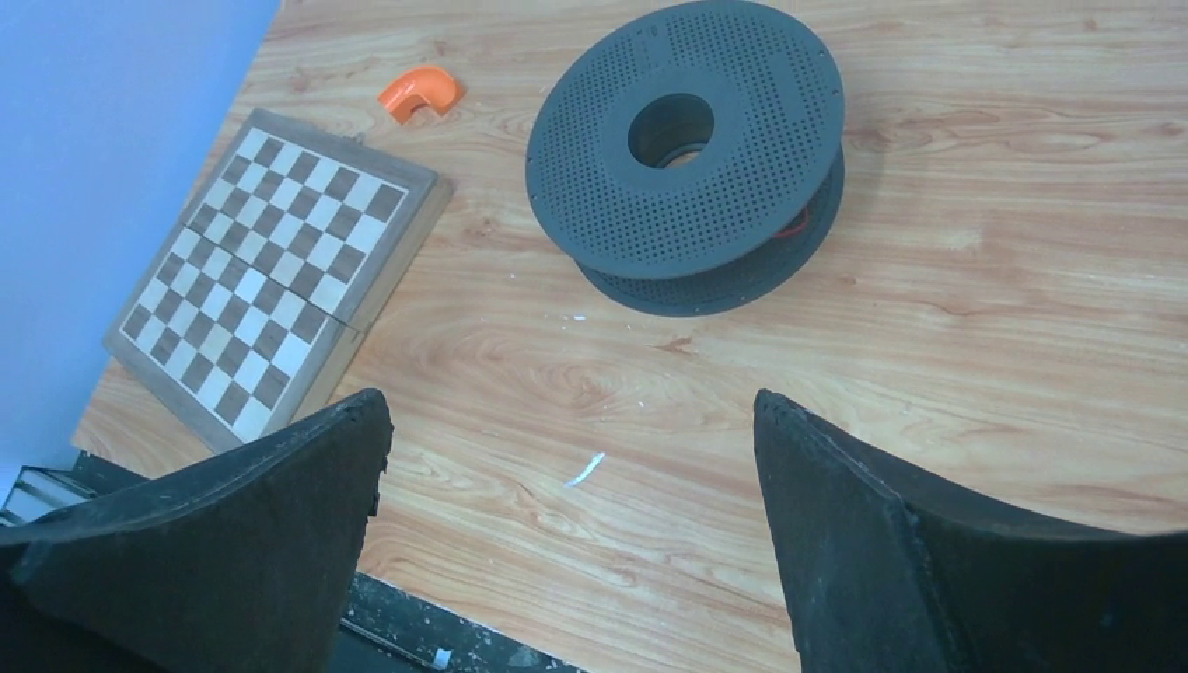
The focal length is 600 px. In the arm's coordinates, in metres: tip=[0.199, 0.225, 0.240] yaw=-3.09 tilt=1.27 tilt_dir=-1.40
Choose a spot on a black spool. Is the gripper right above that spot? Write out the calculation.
Black spool: at (710, 80)
Where the gripper would land: (727, 498)
Gap right in the picture ≈ 0.022 m, after correcting for the viewing angle (in raw pixels, the point is left of the landing spot)
Gap up in the picture ≈ 0.240 m
Picture right, in the arm's axes = (cos(yaw), sin(yaw)) = (cos(-3.09), sin(-3.09)) = (-0.999, -0.052)
Picture up, in the arm's axes = (-sin(yaw), cos(yaw)) = (0.052, -0.999)
Move = gap right × picture right + gap up × picture up = 0.022 × (-0.999, -0.052) + 0.240 × (0.052, -0.999) = (-0.009, -0.241) m
New position = tip + move = (0.199, 0.225) + (-0.009, -0.241) = (0.190, -0.016) m
Length of the move = √((-0.009)² + (-0.241)²) = 0.241 m
Lined up (within 0.02 m)? 0.241 ≥ 0.02, so no
